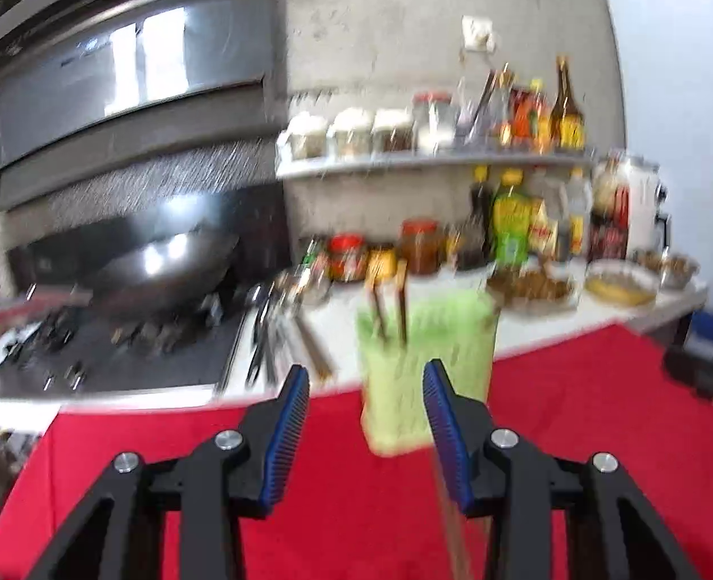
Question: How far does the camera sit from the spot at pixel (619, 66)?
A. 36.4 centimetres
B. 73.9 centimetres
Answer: B.

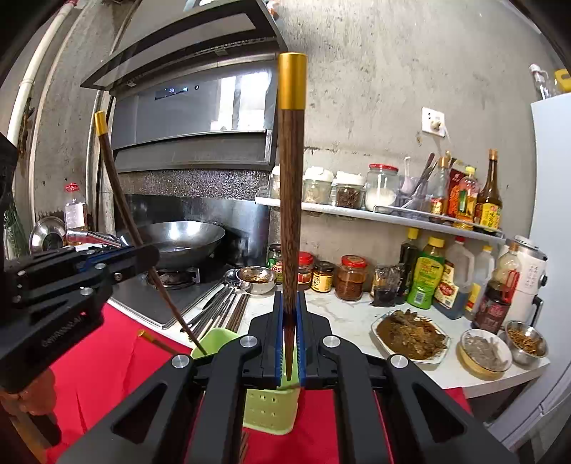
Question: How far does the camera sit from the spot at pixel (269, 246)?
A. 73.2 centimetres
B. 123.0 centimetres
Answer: A.

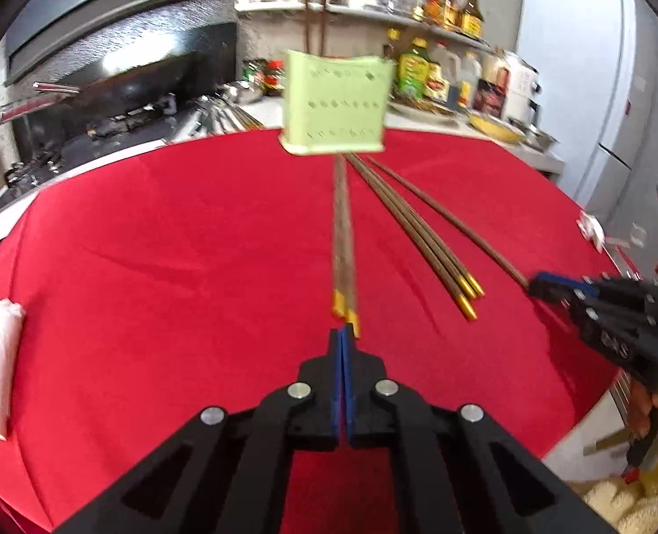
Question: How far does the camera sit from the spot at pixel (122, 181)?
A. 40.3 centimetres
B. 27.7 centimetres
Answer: B.

